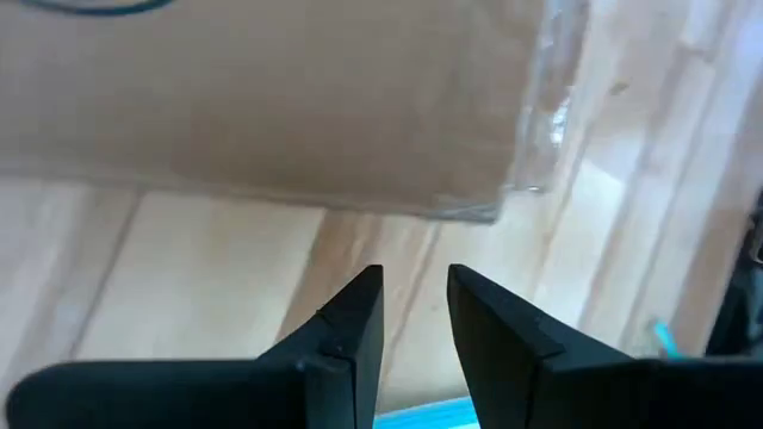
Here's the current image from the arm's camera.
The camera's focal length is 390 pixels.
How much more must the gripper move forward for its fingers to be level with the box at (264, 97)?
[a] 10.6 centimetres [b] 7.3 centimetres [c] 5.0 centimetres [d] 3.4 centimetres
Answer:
[b]
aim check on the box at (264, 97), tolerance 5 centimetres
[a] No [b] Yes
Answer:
[a]
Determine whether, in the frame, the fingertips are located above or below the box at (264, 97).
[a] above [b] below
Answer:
[b]
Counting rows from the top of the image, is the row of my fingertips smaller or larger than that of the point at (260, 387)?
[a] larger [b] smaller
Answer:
[b]
